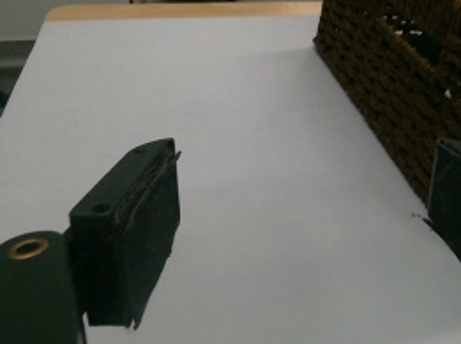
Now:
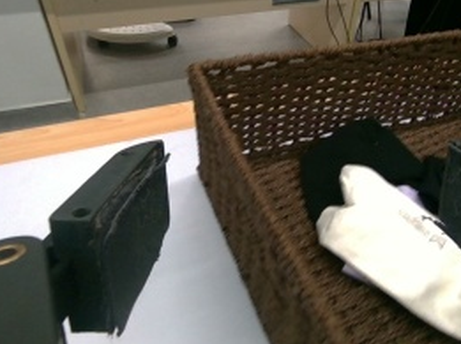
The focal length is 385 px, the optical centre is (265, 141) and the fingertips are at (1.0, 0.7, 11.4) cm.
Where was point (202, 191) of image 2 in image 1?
[318, 57]
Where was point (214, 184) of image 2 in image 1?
[339, 46]
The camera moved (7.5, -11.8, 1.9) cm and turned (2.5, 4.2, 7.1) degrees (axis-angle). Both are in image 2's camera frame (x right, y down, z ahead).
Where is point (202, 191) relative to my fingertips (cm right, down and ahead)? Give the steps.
Same point in image 1: (318, 57)
Lens distortion: small
With the camera's turn undone = (318, 57) rotated by (-2.5, -4.2, -7.1) degrees = (280, 71)
Shift in y = 71 - 191 = -120 px
Pixels from centre = 71 - 141 = -70 px
Depth = (focal length * move down - pixels from centre * move ahead) / shift = (385 * (-11.8) - (-70) * 1.9) / (-120) = (-4543 - (-133)) / (-120) = -4410 / (-120) = 36.8 cm
Right of the camera = (x - centre x) * depth / focal length = (202 - 265) * 36.8 / 385 = -6.0 cm
Down from the camera = (y - centre y) * depth / focal length = (191 - 141) * 36.8 / 385 = 4.8 cm
Offset = (right, down, depth) - fingertips = (-6.0, 4.8, 36.8) - (1.0, 0.7, 11.4) = (-7.0, 4.1, 25.4) cm
Between the fingers? no
